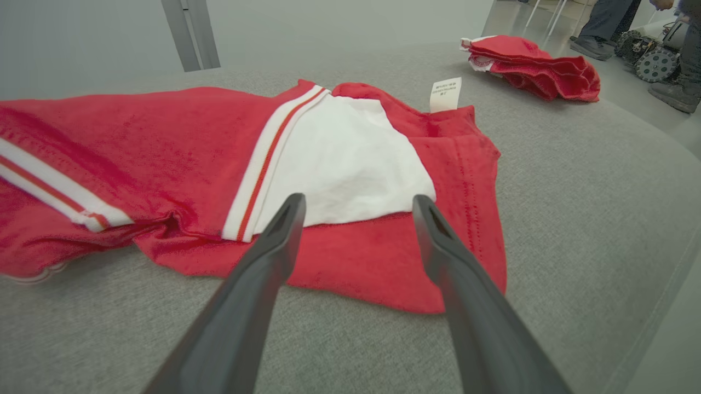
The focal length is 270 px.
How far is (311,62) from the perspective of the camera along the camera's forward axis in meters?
0.363

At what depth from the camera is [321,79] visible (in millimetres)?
320

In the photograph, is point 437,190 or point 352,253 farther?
point 437,190

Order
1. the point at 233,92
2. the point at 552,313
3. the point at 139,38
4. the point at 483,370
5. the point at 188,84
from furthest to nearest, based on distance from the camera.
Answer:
the point at 139,38 > the point at 188,84 > the point at 233,92 > the point at 552,313 > the point at 483,370

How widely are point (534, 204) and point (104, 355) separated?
0.944 ft

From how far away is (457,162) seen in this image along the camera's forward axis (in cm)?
17.9

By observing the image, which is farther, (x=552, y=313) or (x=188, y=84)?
(x=188, y=84)

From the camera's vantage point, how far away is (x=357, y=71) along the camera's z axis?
0.350 m

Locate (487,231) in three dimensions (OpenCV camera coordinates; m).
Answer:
(0.081, 0.026, 0.155)

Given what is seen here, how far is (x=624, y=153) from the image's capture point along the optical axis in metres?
0.294

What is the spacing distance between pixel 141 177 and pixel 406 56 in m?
0.400

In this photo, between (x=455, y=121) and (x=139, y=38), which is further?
(x=139, y=38)

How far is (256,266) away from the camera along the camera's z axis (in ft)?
0.241

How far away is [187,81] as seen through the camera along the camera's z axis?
299mm

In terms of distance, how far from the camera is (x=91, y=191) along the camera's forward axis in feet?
0.436

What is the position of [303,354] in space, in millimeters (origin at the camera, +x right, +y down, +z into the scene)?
(-22, 80, 126)

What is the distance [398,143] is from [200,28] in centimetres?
58.9

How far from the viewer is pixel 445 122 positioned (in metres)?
0.229

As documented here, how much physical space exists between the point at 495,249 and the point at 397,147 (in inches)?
3.59

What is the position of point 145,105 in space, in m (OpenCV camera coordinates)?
(-0.122, -0.050, 0.157)

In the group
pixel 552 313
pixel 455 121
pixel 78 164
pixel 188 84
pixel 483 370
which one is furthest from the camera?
pixel 188 84

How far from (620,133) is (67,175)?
0.530 metres

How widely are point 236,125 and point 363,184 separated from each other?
0.094 metres
